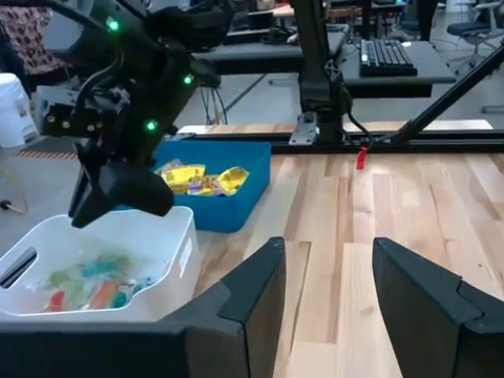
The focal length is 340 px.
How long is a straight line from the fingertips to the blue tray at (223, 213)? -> Approximately 15.4 inches.
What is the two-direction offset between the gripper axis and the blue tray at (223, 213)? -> 4.7 inches left, 5.4 inches down.
